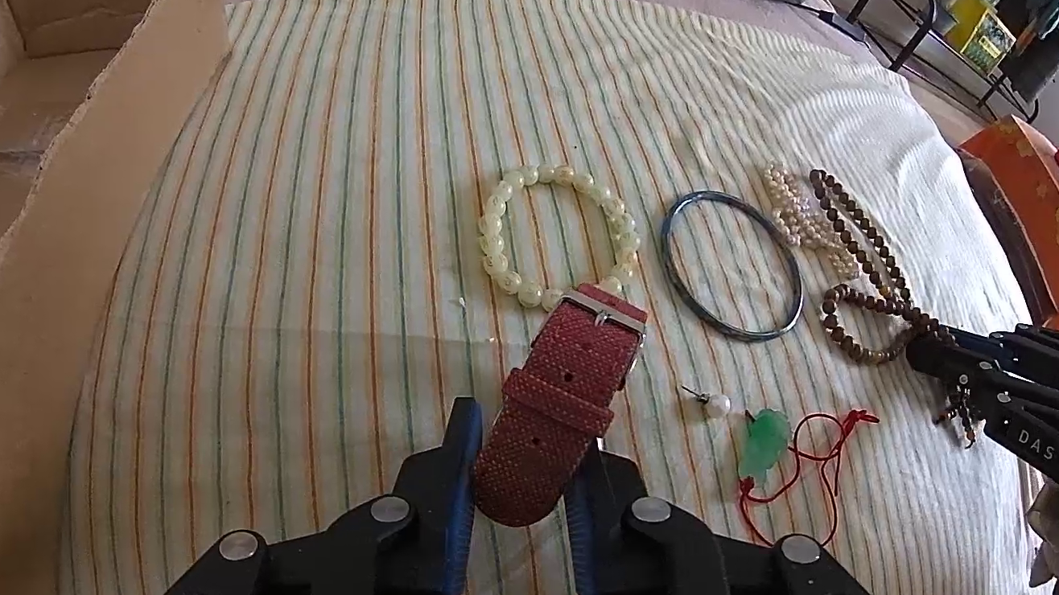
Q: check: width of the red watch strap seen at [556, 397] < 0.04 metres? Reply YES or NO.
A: YES.
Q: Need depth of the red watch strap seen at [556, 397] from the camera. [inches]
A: 3.6 inches.
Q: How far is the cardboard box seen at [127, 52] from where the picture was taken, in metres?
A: 0.101 metres.
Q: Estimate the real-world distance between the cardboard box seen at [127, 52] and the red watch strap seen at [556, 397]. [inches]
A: 6.1 inches.
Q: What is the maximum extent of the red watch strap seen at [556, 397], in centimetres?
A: 5.3 centimetres.
